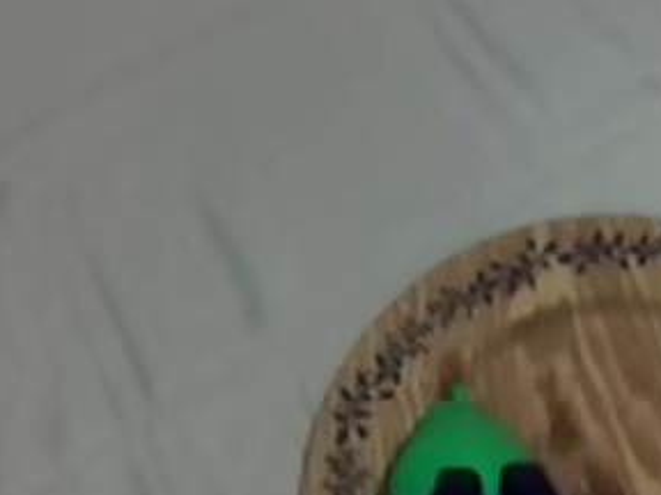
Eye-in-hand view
(1) Let me know the depth of the spot at x=239, y=53.
Solution: 61.0 cm
(2) does the camera sit more than 30 cm from the spot at x=609, y=230
Reply YES or NO.
Solution: YES
(3) Report the depth value at the spot at x=76, y=33.
Solution: 54.8 cm
